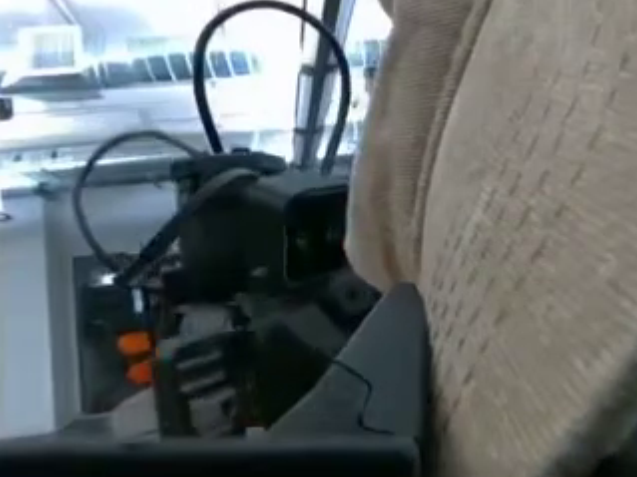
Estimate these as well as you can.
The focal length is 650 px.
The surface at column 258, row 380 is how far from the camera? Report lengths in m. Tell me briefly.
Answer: Close to 0.26 m.
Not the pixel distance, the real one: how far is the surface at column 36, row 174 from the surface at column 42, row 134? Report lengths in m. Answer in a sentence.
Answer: I get 0.44 m.
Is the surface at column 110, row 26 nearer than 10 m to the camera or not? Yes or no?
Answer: yes
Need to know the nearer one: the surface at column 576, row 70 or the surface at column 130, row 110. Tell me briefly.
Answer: Closer: the surface at column 576, row 70
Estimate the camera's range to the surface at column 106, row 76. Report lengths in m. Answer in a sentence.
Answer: It's roughly 4.49 m from the lens.
